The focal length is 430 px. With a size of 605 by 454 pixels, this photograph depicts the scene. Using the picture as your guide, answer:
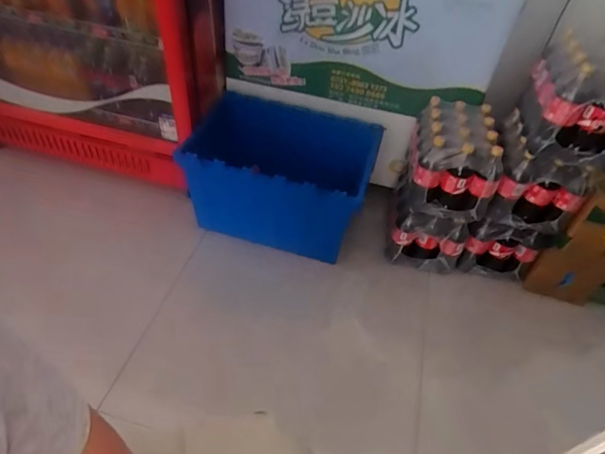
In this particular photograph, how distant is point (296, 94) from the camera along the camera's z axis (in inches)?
60.41

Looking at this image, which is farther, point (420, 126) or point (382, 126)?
point (382, 126)

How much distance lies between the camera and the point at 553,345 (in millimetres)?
1587

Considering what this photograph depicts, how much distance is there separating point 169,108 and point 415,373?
1257 mm

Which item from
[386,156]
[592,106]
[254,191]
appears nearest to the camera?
[592,106]

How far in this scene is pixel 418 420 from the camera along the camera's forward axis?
153.2cm

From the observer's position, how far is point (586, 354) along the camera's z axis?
61.88 inches

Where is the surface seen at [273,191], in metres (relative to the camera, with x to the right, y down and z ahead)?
(-0.087, -0.106, 1.278)

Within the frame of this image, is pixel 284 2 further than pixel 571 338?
No

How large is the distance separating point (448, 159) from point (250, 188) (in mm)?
583

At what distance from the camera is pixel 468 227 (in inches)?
53.19

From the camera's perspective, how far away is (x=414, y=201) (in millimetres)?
1349

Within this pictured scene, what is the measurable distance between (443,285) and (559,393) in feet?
2.26

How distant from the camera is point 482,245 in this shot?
140.9 cm

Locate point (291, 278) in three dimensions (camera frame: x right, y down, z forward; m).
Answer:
(-0.041, 0.194, 1.588)

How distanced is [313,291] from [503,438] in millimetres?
776

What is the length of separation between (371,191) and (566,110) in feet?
2.63

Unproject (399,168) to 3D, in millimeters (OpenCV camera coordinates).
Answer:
(364, -222, 1602)

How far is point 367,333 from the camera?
1617mm

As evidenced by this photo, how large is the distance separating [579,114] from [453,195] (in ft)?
1.19

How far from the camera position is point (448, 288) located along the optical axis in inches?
58.94

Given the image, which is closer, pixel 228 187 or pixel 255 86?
pixel 228 187

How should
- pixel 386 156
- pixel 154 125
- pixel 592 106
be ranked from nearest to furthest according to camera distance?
pixel 592 106 < pixel 154 125 < pixel 386 156
